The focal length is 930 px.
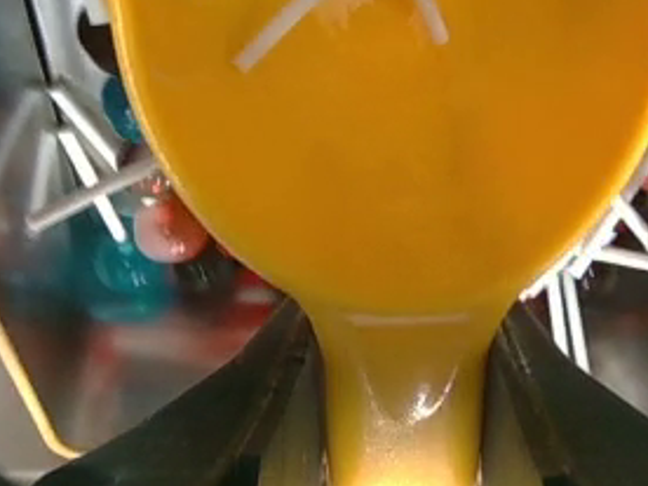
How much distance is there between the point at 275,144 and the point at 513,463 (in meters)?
0.045

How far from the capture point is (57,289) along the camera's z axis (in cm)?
16.6

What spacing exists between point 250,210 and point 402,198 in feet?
0.059

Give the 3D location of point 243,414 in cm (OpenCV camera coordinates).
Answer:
(-0.8, 1.7, 9.4)

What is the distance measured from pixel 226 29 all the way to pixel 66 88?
0.058 m

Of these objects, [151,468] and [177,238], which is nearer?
[151,468]

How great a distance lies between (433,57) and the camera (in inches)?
4.32

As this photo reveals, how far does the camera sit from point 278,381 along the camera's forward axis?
10.2 cm

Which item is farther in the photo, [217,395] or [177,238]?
[177,238]

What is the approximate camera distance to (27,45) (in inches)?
5.59

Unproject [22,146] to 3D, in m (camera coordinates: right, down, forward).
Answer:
(-0.045, -0.015, 0.143)

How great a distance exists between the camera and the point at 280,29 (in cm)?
10.7

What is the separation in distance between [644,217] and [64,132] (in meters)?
0.105

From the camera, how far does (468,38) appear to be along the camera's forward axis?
0.356ft

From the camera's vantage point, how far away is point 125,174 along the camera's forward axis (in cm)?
15.6

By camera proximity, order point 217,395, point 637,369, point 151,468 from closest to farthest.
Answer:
point 151,468 → point 217,395 → point 637,369

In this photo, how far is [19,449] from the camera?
184 millimetres
